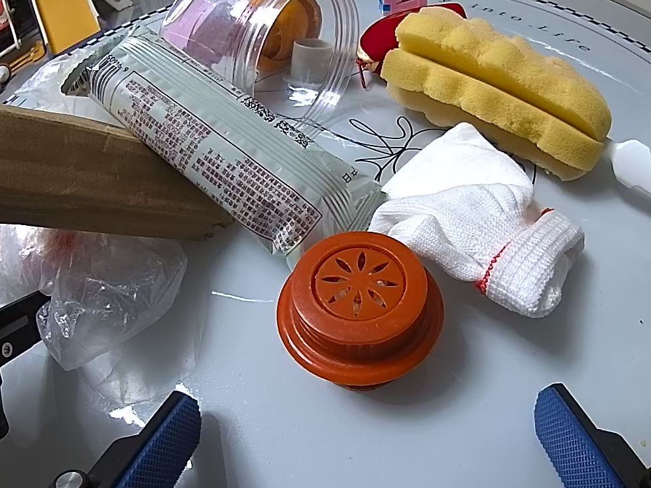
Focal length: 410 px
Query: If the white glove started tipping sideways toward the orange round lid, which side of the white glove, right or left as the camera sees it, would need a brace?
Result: Left.
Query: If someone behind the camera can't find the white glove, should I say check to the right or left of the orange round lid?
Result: Right.
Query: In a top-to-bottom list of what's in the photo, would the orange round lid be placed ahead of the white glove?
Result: No.
